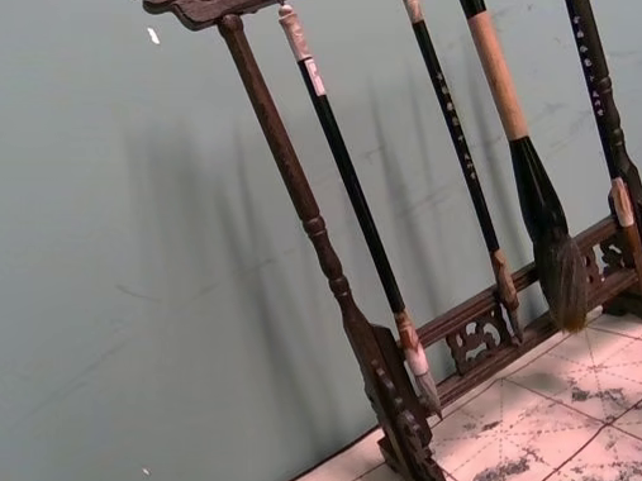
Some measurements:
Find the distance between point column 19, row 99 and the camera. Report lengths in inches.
From where the picture was taken, point column 19, row 99 is about 11.9in away.

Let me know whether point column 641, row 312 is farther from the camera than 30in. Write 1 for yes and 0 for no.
0

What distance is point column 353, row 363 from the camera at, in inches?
The distance between the lens and point column 353, row 363 is 15.8in.

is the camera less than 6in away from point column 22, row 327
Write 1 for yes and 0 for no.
0

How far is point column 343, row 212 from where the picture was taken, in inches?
Point column 343, row 212 lies at roughly 15.3in from the camera.

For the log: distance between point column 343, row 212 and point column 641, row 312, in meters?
Point column 343, row 212 and point column 641, row 312 are 0.228m apart.

